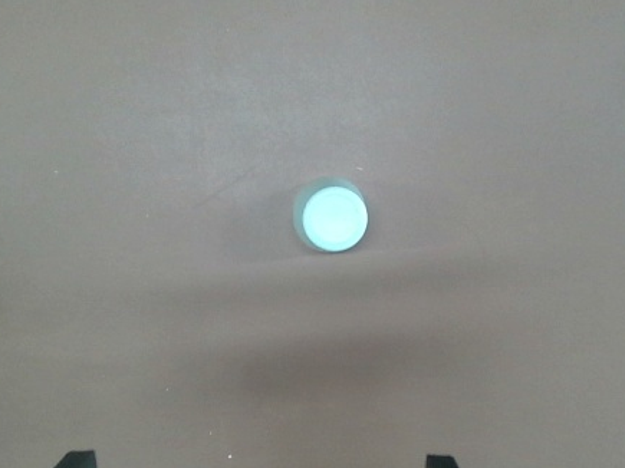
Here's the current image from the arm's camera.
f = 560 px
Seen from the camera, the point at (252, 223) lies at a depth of 22.2 inches.
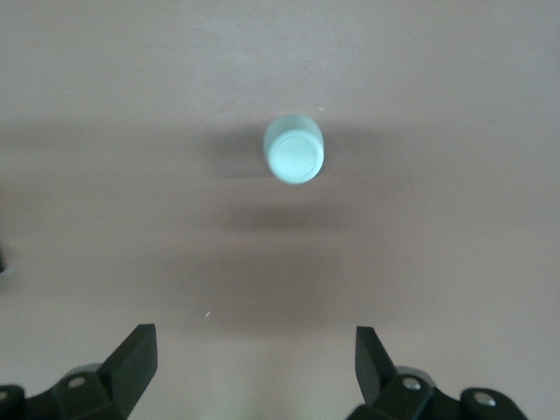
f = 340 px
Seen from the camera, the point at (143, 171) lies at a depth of 17.0 inches.
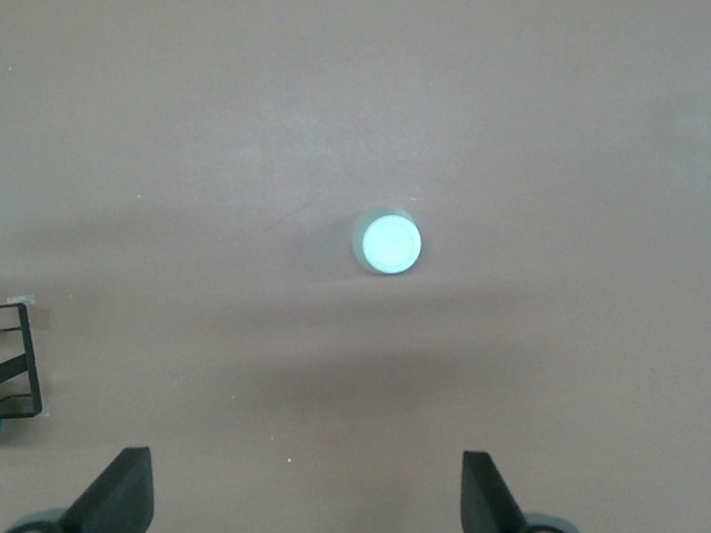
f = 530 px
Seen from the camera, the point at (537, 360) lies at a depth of 23.8 inches.
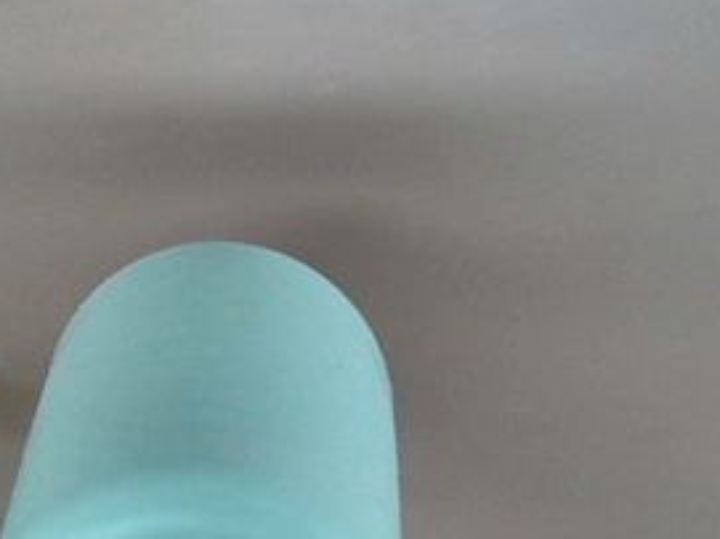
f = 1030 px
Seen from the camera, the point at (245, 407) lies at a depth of 5.8 inches.
